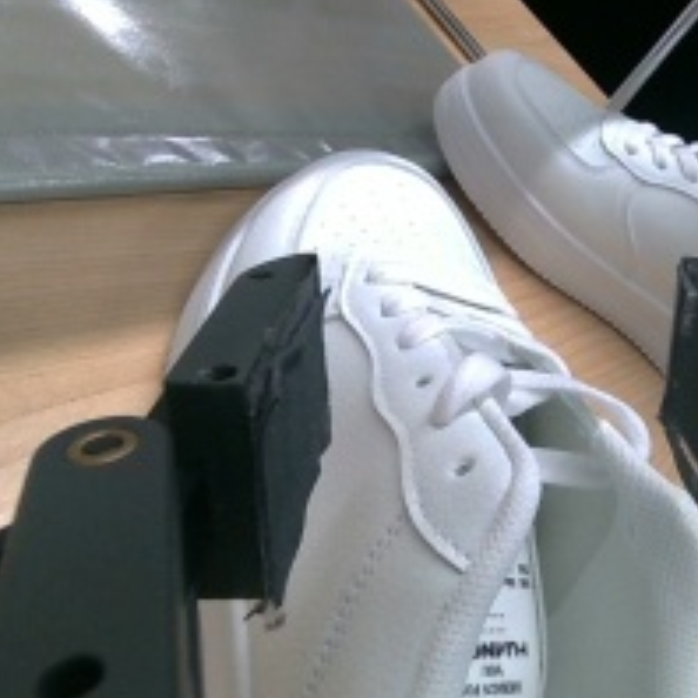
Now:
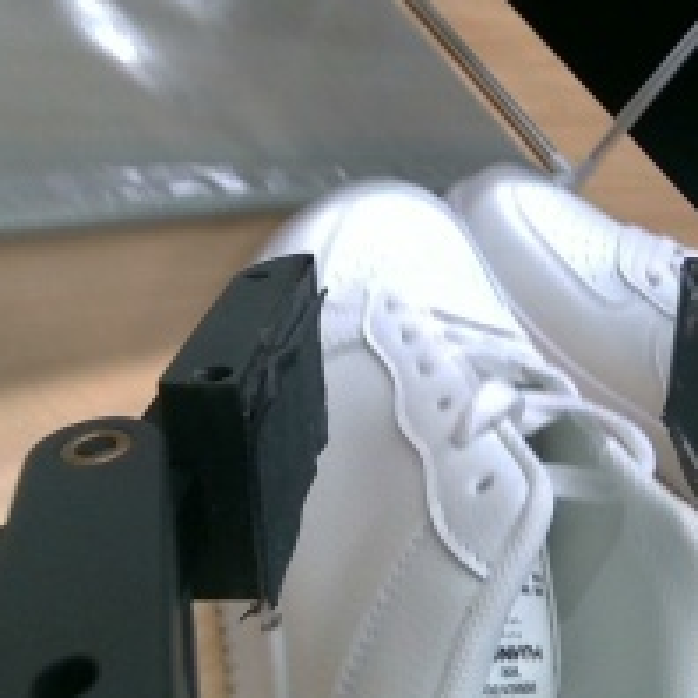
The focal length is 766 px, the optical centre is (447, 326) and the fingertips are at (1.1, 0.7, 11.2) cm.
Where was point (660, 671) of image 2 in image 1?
[655, 670]
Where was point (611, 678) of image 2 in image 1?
[601, 676]
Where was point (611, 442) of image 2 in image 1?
[604, 424]
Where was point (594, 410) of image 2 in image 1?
[586, 390]
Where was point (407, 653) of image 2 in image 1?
[377, 652]
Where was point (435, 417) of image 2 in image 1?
[413, 396]
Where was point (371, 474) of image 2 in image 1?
[344, 455]
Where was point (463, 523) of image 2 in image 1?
[441, 511]
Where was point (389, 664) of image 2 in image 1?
[357, 664]
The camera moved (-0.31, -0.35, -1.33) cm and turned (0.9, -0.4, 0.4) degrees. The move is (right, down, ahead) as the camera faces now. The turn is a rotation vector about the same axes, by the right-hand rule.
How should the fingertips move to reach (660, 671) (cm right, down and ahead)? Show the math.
Same point in image 1: (655, 670)
Lens distortion: small, but the shift is too small to rely on once the turn is undone
Depth ~ 17.4 cm
Right of the camera = (x - centre x) * depth / focal length = (660 - 447) * 17.4 / 766 = 4.8 cm
Down from the camera = (y - centre y) * depth / focal length = (671 - 326) * 17.4 / 766 = 7.8 cm
Offset = (right, down, depth) - fingertips = (4.8, 7.8, 17.4) - (1.1, 0.7, 11.2) = (3.7, 7.1, 6.2) cm
Would closing now pinch that exact spot? no
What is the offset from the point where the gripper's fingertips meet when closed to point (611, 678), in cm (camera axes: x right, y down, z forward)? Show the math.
Same point in image 1: (601, 676)
Lens distortion: small
Corrected for the turn = (601, 676) rotated by (-0.9, 0.4, -0.4) degrees = (610, 690)
Shift in y = 690 - 678 = 12 px
Pixels from centre = 690 - 326 = 364 px
Depth = (focal length * move down - pixels from centre * move ahead) / shift = (766 * (-0.35) - 364 * (-1.33)) / 12 = (-268.1 - (-484.12)) / 12 = 216.02 / 12 = 18.0 cm
Right of the camera = (x - centre x) * depth / focal length = (611 - 447) * 18.0 / 766 = 3.9 cm
Down from the camera = (y - centre y) * depth / focal length = (678 - 326) * 18.0 / 766 = 8.3 cm
Offset = (right, down, depth) - fingertips = (3.9, 8.3, 18.0) - (1.1, 0.7, 11.2) = (2.8, 7.6, 6.8) cm
Would closing now pinch that exact spot? no
